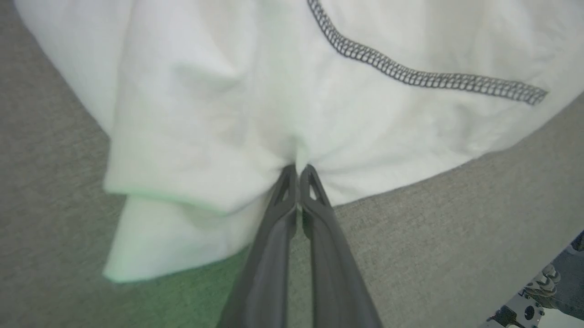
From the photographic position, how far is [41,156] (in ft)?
0.254

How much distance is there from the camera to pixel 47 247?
0.249ft

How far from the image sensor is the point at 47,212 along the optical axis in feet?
0.251
